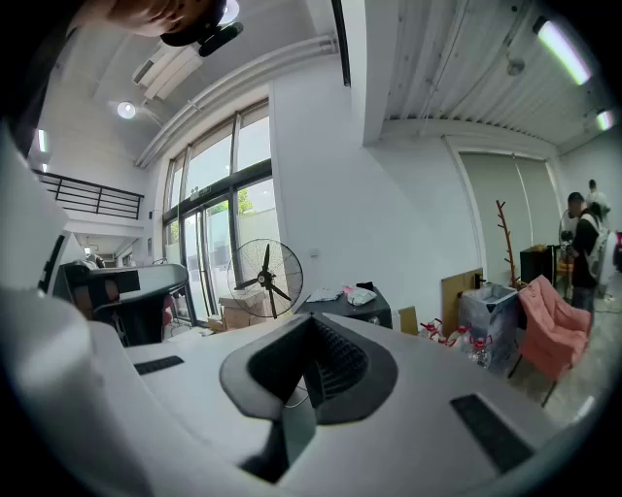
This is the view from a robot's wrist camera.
the spot at pixel <251, 322> camera depth: 181 cm
greater camera distance (the spot at pixel <314, 181>, the spot at pixel <201, 252>): The spot at pixel <201, 252>
greater camera distance (the spot at pixel <223, 274>, the spot at pixel <326, 155>): The spot at pixel <223, 274>
true distance the spot at pixel <428, 239> to the spot at pixel <251, 322>: 252 cm
the spot at pixel <388, 116> depth value: 138 cm
the spot at pixel <428, 239> observed depth: 147 cm
Distance (the spot at pixel <388, 116>, the spot at pixel <201, 252>): 407 cm
